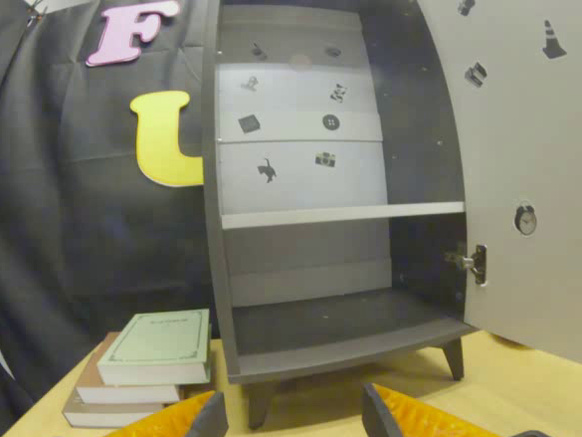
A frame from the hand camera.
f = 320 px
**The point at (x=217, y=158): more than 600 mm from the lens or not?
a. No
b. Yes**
a

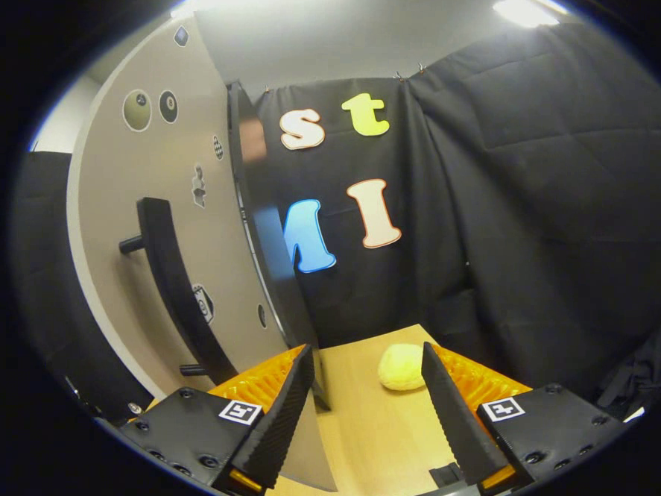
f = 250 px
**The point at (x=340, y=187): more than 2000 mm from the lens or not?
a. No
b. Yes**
a

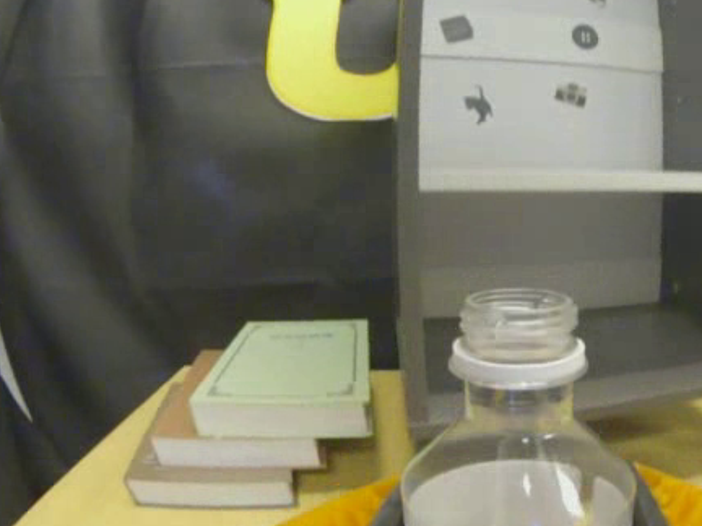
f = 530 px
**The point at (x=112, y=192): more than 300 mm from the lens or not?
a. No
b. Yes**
b

